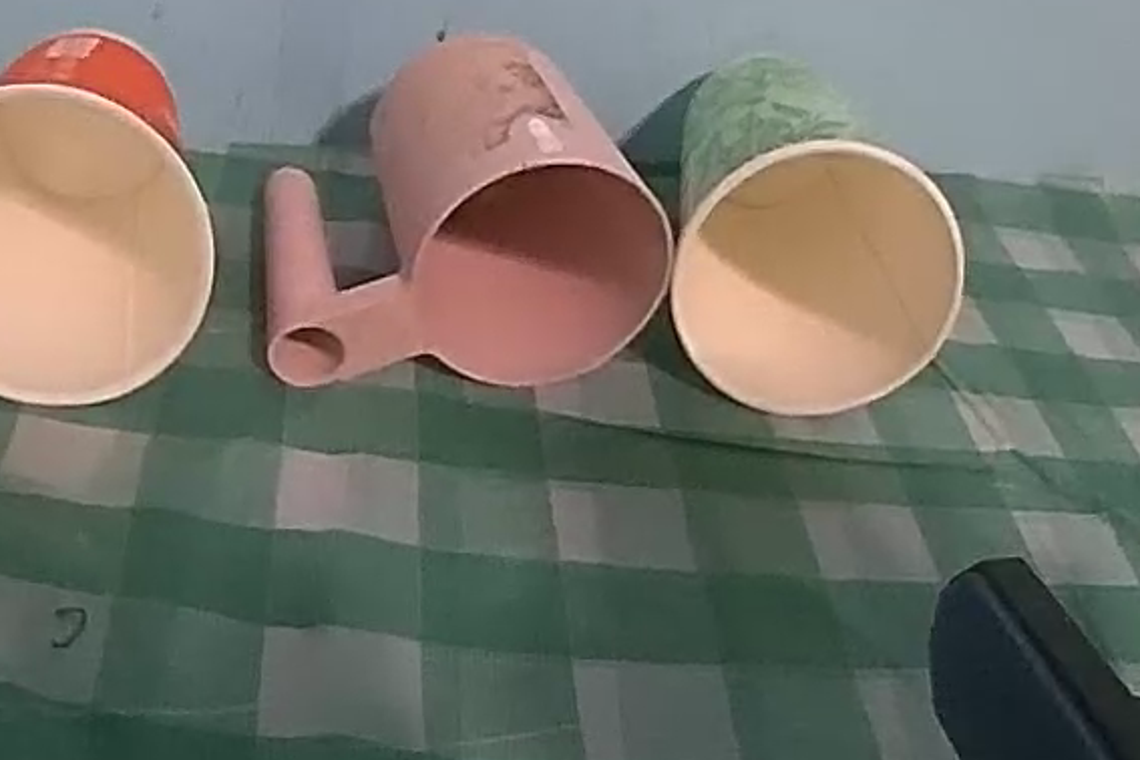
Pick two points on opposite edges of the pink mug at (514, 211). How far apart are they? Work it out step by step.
Physical size ≈ 12.4 cm
Edges: (262, 211), (664, 211)
Size in pixels = 664 − 262 = 402 px
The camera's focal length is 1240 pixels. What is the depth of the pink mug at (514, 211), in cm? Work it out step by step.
Depth = focal length × physical size / size in pixels = 1240 × 12.4 / 402 = 38.2 cm
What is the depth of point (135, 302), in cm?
32.8
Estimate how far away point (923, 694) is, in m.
0.264
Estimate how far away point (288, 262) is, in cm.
35.6
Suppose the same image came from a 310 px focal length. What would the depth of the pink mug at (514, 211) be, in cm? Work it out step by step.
Depth = focal length × physical size / size in pixels = 310 × 12.4 / 402 = 9.6 cm
